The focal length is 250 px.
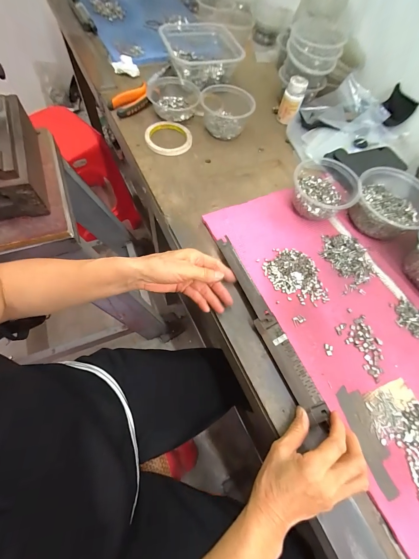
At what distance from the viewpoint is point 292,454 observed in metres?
0.283

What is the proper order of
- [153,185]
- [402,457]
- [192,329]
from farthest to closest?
[192,329]
[153,185]
[402,457]

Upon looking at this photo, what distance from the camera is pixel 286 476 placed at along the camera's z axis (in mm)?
263

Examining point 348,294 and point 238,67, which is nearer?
point 348,294

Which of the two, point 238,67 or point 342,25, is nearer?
point 342,25

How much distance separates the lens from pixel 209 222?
43.4cm

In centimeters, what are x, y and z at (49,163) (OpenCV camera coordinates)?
(-33.3, -24.1, 51.5)

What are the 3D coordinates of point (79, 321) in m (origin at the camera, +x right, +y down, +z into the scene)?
(-0.547, 0.176, 1.040)

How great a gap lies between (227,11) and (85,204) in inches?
27.16

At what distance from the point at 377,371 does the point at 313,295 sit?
13.5 centimetres

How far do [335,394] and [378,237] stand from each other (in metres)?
0.285

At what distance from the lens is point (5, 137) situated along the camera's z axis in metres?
0.412

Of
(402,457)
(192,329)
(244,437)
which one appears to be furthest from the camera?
(192,329)

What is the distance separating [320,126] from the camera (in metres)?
0.587

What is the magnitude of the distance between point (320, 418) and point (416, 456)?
0.416ft

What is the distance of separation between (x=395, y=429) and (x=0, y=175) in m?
0.677

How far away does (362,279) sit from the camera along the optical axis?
41.6cm

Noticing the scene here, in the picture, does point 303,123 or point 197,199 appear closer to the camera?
point 197,199

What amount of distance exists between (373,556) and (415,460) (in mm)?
116

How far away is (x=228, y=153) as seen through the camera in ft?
1.750

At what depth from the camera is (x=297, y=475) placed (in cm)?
25.8

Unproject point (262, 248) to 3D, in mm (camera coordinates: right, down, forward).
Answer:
(90, -53, 424)

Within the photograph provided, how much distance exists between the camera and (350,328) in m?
0.377
